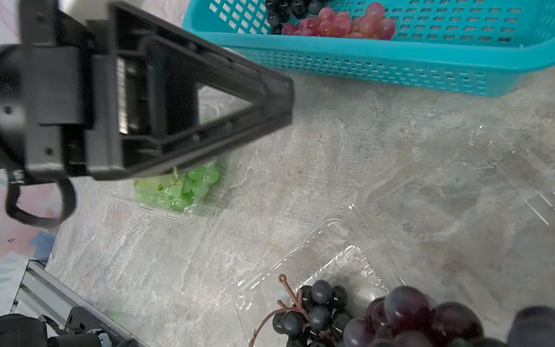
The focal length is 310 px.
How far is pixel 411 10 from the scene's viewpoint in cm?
35.0

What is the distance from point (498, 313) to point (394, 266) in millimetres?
87

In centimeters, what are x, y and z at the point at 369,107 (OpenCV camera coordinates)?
(10.5, -7.0, 34.9)

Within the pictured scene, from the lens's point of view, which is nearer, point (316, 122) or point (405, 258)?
point (405, 258)

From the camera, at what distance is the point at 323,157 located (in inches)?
14.35

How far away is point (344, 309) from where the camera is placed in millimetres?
297

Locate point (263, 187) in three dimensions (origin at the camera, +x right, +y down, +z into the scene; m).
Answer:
(-0.017, 0.017, 0.401)

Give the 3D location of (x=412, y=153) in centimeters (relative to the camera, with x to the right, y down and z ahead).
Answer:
(13.8, -1.9, 30.8)

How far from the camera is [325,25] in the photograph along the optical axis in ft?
1.185

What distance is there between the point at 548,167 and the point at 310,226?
224 millimetres

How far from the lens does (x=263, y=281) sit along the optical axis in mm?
363

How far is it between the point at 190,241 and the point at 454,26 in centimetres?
40.6

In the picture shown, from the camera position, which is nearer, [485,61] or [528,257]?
[485,61]

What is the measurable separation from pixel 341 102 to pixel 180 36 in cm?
25.1

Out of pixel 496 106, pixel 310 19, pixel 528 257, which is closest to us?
pixel 528 257

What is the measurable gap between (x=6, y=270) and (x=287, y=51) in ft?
2.274

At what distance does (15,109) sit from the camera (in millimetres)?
153

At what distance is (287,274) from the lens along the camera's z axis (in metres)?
0.348

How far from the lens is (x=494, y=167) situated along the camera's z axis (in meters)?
0.264

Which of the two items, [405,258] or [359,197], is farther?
[359,197]

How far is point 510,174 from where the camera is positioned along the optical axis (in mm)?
256

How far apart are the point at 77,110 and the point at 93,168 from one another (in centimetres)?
2.5

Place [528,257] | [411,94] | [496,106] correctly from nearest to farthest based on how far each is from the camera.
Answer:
[528,257] → [496,106] → [411,94]
